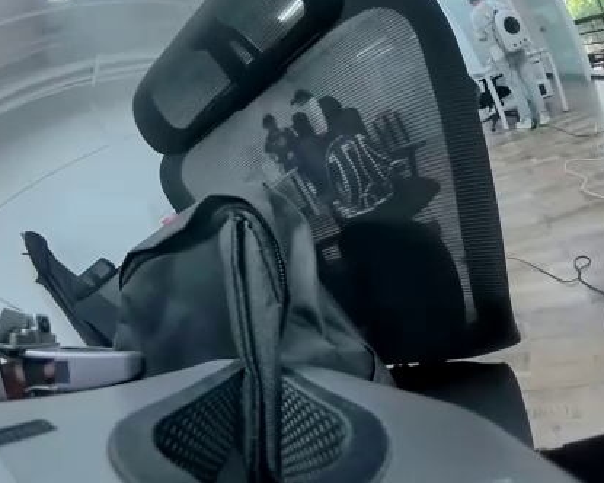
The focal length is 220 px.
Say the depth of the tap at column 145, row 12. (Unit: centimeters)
no tap in view

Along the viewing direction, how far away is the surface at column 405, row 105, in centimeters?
~22.7 cm

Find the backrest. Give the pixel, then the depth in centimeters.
column 396, row 152, 25.1 cm

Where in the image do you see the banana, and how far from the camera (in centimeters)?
banana not found

